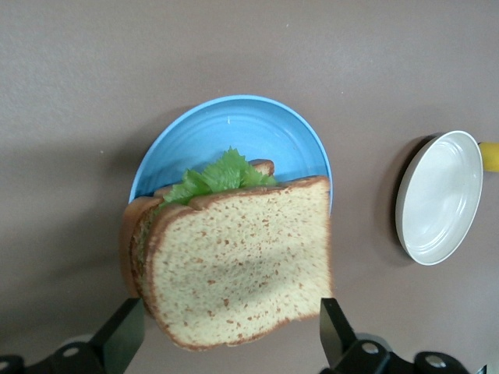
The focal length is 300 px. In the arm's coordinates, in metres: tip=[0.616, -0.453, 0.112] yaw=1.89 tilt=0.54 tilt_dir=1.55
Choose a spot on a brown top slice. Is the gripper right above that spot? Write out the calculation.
Brown top slice: pixel (242, 273)
Going straight down, the gripper lands at: (207, 273)
Gap right in the picture ~ 0.025 m
Gap up in the picture ~ -0.006 m
Picture right, in the arm's axes = (cos(yaw), sin(yaw)) = (cos(1.89), sin(1.89)) = (-0.314, 0.949)
Picture up, in the arm's axes = (-sin(yaw), cos(yaw)) = (-0.949, -0.314)
Move = gap right * picture right + gap up * picture up = 0.025 * (-0.314, 0.949) + (-0.006) * (-0.949, -0.314) = (-0.002, 0.026) m
Target = tip + move = (0.616, -0.453) + (-0.002, 0.026) = (0.614, -0.427) m
Distance to move = sqrt((-0.002)**2 + 0.026**2) = 0.026 m
Lined up (within 0.02 m)? 0.026 >= 0.02, so no
